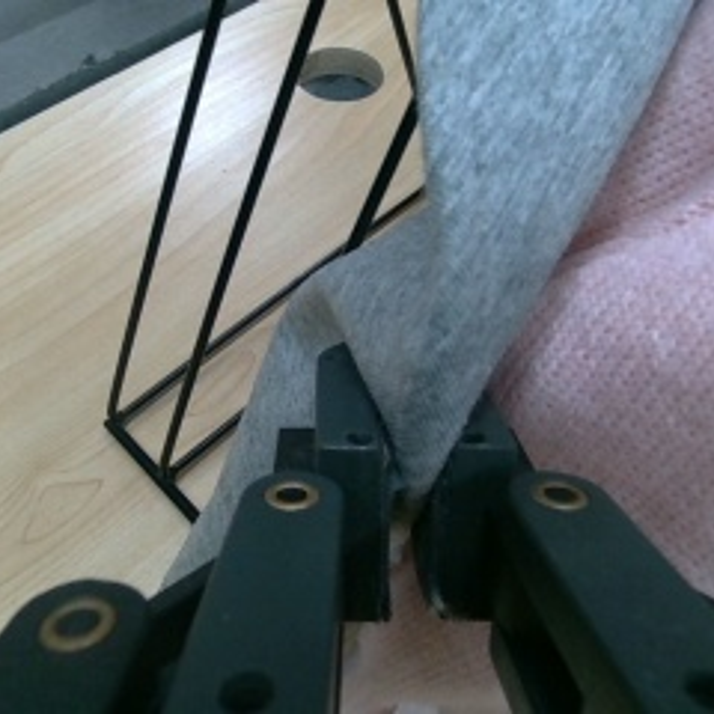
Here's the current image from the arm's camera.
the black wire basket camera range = 229 mm
